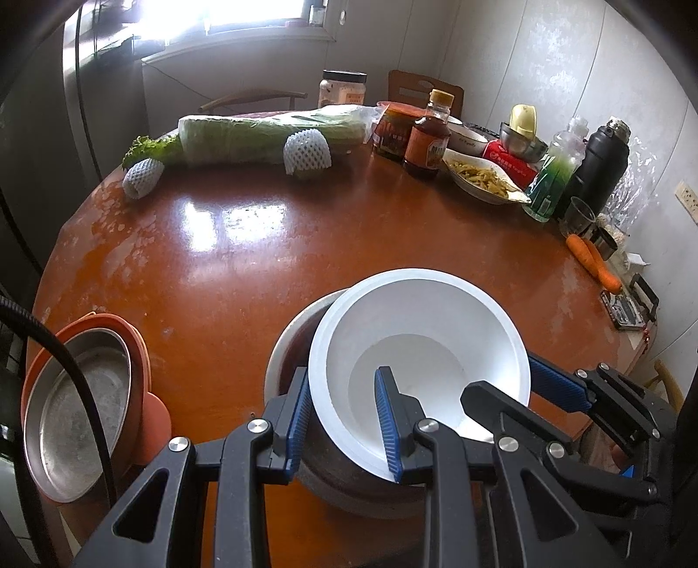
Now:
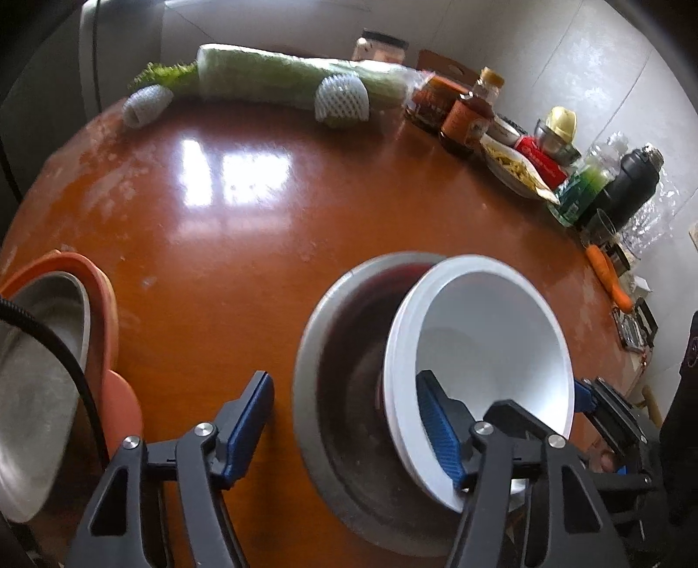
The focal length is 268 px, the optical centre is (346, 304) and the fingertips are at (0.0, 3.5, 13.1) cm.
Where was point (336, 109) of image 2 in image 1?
[300, 164]
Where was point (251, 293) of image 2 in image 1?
[243, 333]
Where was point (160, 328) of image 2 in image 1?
[180, 365]
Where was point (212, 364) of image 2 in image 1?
[219, 387]
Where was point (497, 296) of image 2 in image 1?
[436, 298]
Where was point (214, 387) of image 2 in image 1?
[222, 404]
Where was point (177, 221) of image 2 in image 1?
[184, 282]
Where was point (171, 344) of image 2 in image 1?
[189, 376]
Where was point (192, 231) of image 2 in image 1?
[196, 289]
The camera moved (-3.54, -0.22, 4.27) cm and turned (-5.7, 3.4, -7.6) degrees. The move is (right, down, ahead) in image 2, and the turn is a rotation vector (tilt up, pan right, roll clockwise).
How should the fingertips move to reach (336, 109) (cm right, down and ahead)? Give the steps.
Match in image 1: (300, 164)
Lens distortion: noticeable, but triangulation still works here
Without the rotation = (300, 164) rotated by (5.7, -3.4, 7.6) degrees = (302, 120)
Parallax in x = 302 - 336 = -34 px
Pixels from centre = 302 - 346 = -44 px
Depth = (focal length * move right - pixels from centre * move ahead) / parallax = (268 * (-3.54) - (-44) * 4.27) / (-34) = (-948.72 - (-187.88)) / (-34) = -760.84 / (-34) = 22.4 cm
Right of the camera ≈ -1.1 cm
Down from the camera ≈ -20.2 cm
Offset = (right, down, depth) - fingertips = (-1.1, -20.2, 22.4) - (0.0, 3.5, 13.1) = (-1.1, -23.7, 9.3) cm
Is that point where the fingertips would close? no
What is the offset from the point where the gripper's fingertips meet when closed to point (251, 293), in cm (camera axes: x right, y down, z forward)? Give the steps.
Match in image 1: (243, 333)
Lens distortion: too large to triangulate
Depth ≈ 14.6 cm
Right of the camera ≈ -5.4 cm
Down from the camera ≈ -0.7 cm
Offset = (right, down, depth) - fingertips = (-5.4, -0.7, 14.6) - (0.0, 3.5, 13.1) = (-5.4, -4.2, 1.5) cm
Is that point where the fingertips would close? no
